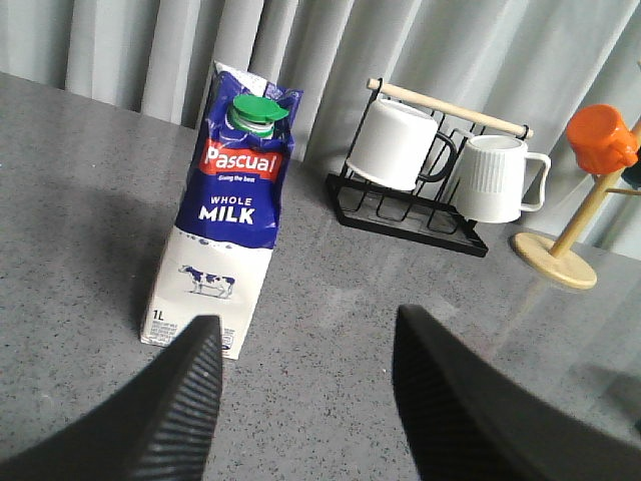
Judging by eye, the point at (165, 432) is 3 inches from the camera.
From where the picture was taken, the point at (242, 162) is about 12 inches away.
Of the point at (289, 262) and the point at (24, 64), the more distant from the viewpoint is the point at (24, 64).
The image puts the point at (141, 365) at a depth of 14 inches.
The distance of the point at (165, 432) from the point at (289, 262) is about 18 inches.
